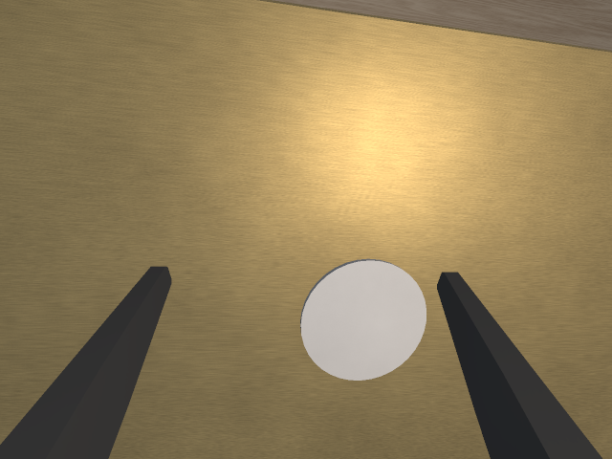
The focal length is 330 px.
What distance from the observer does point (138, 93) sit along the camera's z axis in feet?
0.637

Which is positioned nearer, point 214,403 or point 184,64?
point 184,64

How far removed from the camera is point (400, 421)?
0.267m

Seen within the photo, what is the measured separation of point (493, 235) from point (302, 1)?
94.5cm

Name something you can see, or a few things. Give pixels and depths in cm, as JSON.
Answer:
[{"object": "coaster", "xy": [362, 319], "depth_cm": 23.9}]

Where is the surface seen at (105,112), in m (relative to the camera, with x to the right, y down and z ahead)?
(-0.116, -0.068, 0.194)

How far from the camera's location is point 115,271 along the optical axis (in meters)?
0.213

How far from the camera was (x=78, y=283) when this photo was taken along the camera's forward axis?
0.694ft

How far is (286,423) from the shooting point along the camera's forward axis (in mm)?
253

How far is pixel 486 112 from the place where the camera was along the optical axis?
0.224m

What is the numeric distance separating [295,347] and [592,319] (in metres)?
0.243

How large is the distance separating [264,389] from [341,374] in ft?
0.190

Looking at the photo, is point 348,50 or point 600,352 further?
point 600,352

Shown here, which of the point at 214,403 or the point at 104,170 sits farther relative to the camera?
the point at 214,403

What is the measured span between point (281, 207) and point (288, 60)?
89mm

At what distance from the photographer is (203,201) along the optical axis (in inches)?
8.33

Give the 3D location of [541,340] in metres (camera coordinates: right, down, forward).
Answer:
(0.190, 0.090, 0.269)

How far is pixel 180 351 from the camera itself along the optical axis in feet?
0.755
